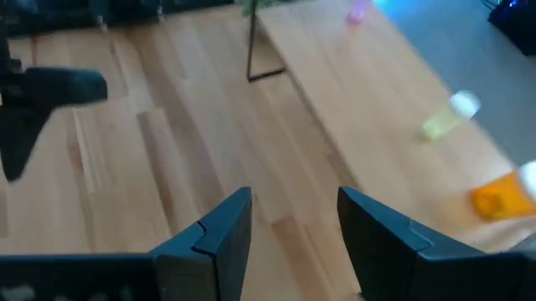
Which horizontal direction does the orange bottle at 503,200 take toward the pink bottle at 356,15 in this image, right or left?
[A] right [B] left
[B]
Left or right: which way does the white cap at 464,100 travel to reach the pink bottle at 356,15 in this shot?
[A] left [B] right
[A]
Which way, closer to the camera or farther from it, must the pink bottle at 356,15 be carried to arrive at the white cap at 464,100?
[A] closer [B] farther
[A]
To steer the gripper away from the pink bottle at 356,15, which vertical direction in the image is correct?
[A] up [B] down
[B]
